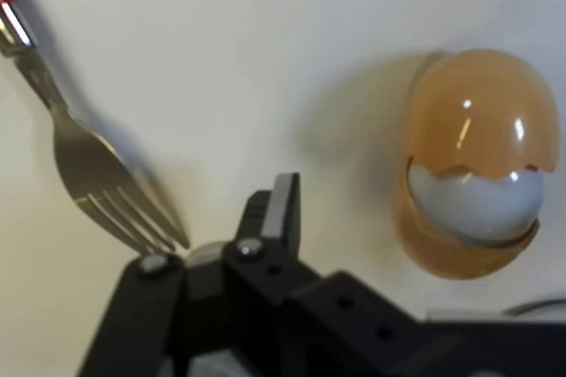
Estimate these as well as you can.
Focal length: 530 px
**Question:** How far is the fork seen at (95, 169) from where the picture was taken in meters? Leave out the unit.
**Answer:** 0.184

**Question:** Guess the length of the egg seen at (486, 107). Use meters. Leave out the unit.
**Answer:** 0.067

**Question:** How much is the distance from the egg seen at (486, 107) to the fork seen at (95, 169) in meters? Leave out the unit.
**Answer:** 0.131

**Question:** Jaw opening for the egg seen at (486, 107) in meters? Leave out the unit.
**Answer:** 0.035

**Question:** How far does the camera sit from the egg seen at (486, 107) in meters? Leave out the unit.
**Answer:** 0.141

